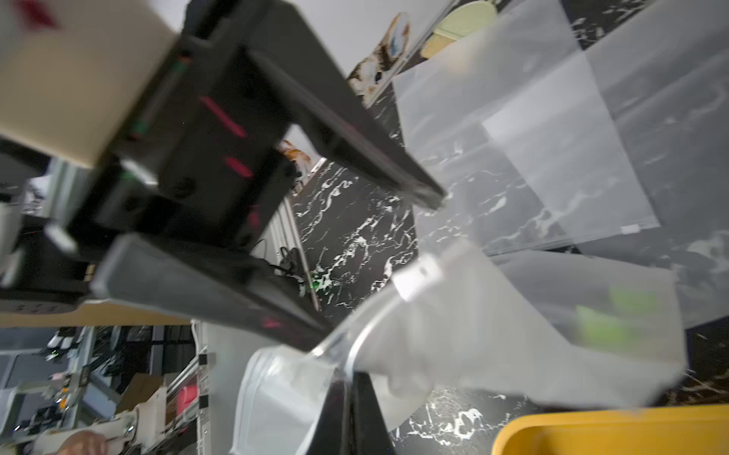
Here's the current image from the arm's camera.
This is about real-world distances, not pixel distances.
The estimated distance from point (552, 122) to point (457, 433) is 384 millimeters.
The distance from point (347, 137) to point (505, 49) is 430 millimeters.
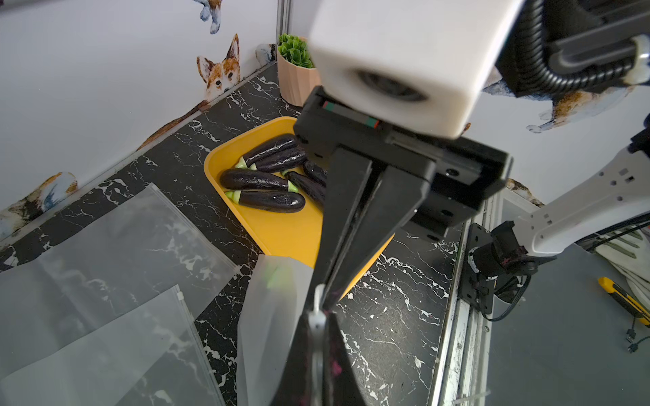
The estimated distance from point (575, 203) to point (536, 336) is 312 millimeters.
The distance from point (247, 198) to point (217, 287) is 158 millimeters.
